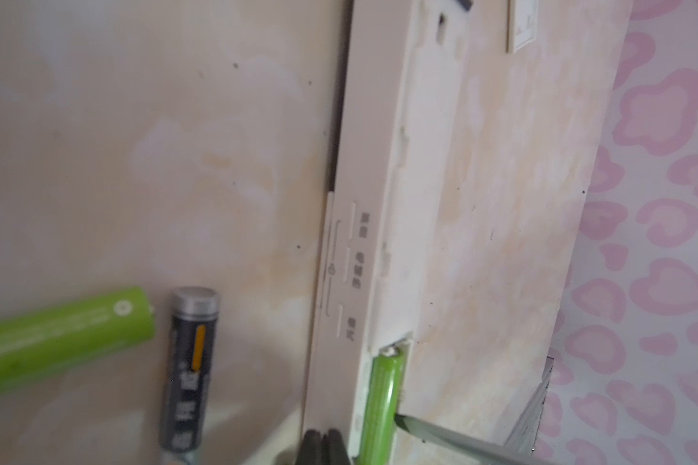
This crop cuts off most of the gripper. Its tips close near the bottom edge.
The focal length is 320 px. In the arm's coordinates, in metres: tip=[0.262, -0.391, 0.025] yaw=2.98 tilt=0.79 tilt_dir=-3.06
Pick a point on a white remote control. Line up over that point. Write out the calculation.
White remote control: pixel (373, 203)
Where the gripper would land: (283, 421)
Error right in the picture ≈ 0.020 m
Error up in the picture ≈ 0.066 m
Picture right, in the arm's axes = (cos(yaw), sin(yaw)) = (cos(2.98), sin(2.98)) = (-0.987, 0.161)
Picture up, in the arm's axes = (-sin(yaw), cos(yaw)) = (-0.161, -0.987)
Move = error right * picture right + error up * picture up = 0.020 * (-0.987, 0.161) + 0.066 * (-0.161, -0.987) = (-0.030, -0.062) m
Target = tip + move = (0.262, -0.391) + (-0.030, -0.062) = (0.232, -0.453) m
Length of the move = sqrt((-0.030)^2 + (-0.062)^2) = 0.069 m
Already lined up (within 0.02 m)? 0.069 >= 0.02, so no
